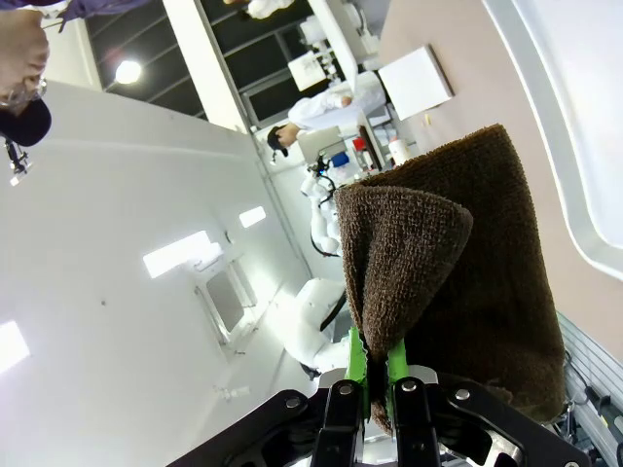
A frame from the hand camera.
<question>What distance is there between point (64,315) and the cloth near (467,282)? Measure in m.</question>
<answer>around 1.98 metres</answer>
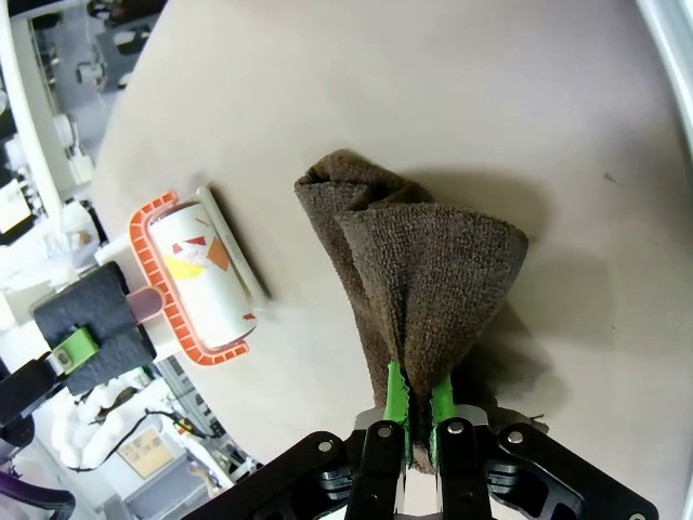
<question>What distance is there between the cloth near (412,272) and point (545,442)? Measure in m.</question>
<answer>around 0.07 metres</answer>
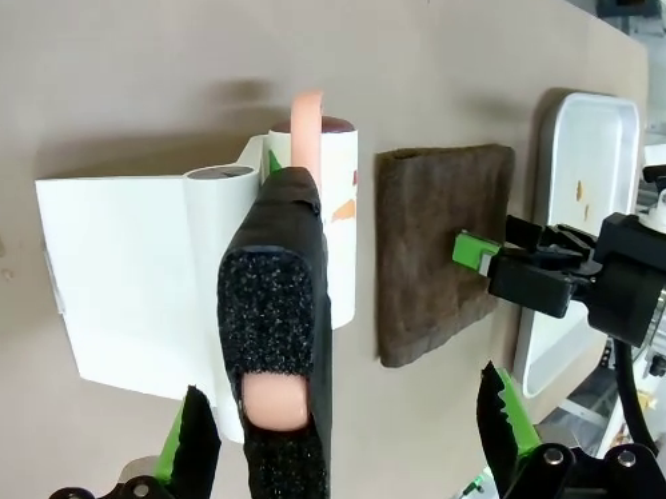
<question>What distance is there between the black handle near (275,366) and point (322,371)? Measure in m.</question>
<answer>around 0.02 metres</answer>
